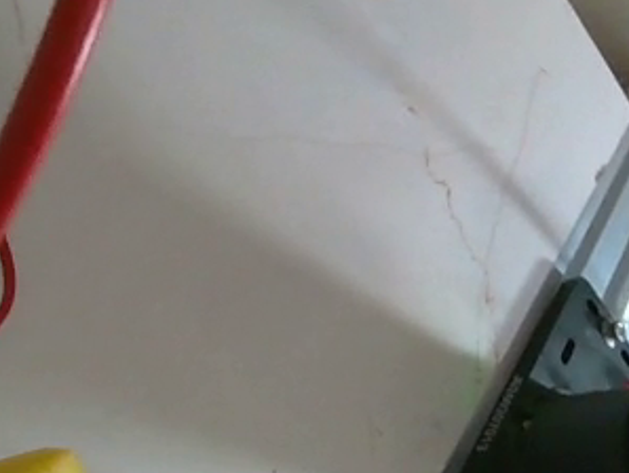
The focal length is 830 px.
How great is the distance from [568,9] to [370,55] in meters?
0.189

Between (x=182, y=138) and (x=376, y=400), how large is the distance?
122 millimetres

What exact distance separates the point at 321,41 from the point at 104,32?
0.099 m

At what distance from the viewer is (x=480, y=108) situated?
405mm

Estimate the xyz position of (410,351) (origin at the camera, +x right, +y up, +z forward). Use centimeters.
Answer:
(3.9, -4.6, 33.7)

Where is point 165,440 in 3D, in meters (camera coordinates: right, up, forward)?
(-0.045, -0.062, 0.263)

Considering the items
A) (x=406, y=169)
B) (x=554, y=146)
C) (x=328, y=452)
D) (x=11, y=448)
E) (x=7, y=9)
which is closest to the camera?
(x=11, y=448)

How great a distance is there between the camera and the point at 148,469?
0.258 metres

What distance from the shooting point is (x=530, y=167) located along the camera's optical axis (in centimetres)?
42.2

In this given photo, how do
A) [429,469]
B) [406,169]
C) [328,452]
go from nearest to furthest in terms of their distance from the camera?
[328,452]
[429,469]
[406,169]

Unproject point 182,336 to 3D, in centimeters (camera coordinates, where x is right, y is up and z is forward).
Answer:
(-4.2, -3.2, 27.4)

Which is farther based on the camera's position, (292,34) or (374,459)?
(292,34)

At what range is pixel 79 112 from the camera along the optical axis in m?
0.270

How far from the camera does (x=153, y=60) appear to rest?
0.291 metres

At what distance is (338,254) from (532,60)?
19.6 cm

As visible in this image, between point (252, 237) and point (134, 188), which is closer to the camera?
point (134, 188)

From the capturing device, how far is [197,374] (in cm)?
27.5

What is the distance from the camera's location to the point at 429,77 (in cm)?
38.7

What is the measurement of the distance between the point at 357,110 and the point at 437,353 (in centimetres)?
10.7

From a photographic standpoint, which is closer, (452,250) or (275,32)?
(275,32)

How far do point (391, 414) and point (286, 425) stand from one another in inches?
1.98

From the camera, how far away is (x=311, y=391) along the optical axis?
11.88 inches

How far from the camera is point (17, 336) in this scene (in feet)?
0.795
